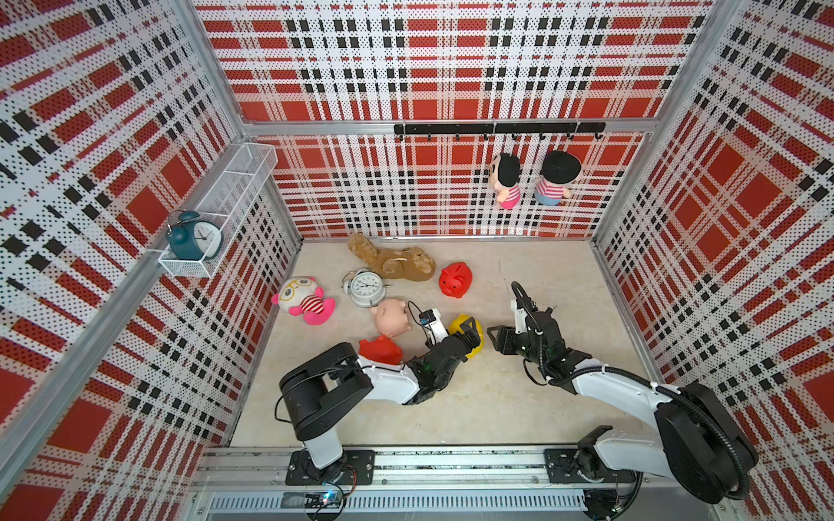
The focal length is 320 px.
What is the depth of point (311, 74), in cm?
82.2
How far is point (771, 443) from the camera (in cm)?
63.9
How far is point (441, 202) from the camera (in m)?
1.177
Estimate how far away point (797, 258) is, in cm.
58.9
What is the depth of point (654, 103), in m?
0.884
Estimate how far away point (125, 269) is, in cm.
58.6
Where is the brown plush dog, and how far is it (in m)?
(409, 263), 1.040 m
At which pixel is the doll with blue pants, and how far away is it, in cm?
(559, 169), 94.1 cm
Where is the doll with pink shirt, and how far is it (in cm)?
(504, 168), 94.4 cm
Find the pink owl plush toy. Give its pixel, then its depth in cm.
(300, 294), 99.1 cm
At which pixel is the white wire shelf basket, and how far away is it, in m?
(226, 203), 0.802 m
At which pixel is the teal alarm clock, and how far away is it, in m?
(190, 238), 0.623 m
